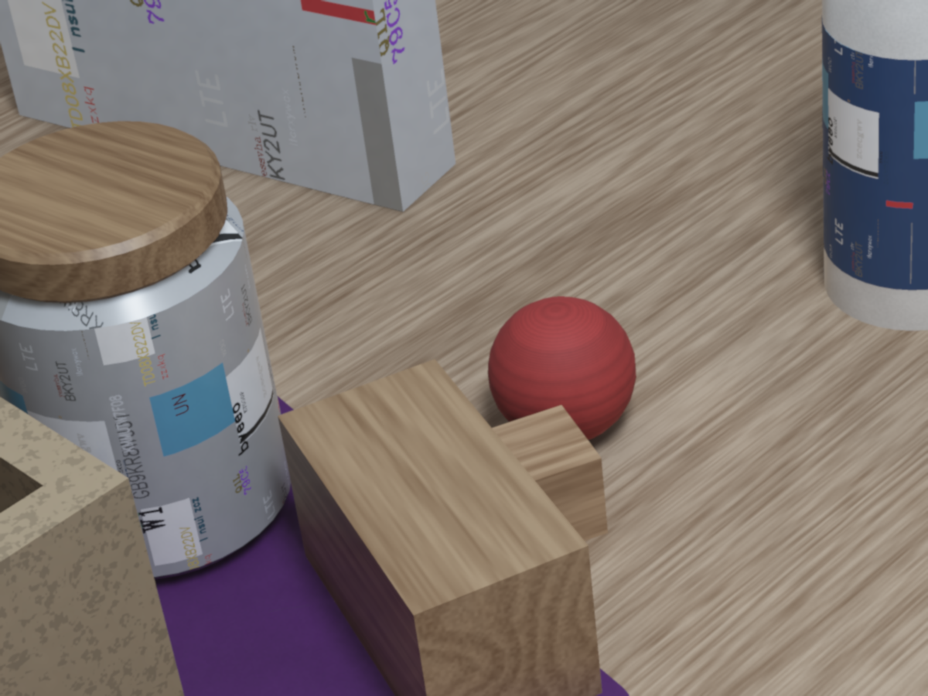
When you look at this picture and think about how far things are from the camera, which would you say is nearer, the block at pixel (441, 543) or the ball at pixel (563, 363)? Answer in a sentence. The block is closer.
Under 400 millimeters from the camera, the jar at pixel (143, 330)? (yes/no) no
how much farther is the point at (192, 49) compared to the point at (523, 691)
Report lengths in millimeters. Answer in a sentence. It's 219 millimeters farther away.
